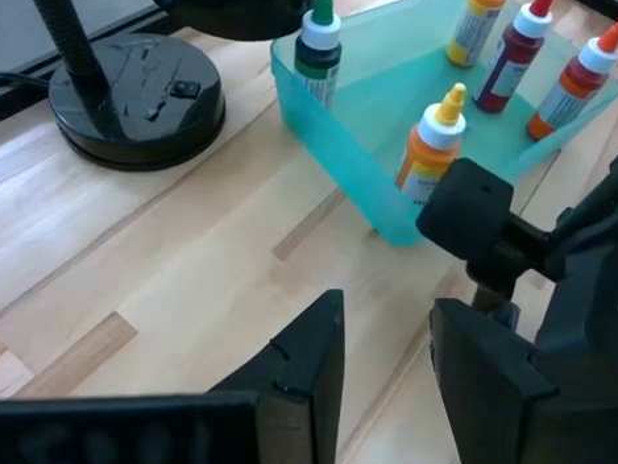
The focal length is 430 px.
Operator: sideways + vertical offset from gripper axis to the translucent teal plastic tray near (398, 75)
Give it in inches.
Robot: 1.3 in right, then 2.4 in up
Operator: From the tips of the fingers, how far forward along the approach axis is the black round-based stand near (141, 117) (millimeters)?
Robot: about 226 mm
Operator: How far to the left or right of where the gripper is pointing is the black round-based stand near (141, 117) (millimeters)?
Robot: 168 mm left
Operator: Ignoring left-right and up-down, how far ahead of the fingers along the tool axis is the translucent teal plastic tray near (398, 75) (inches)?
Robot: about 14.0 in
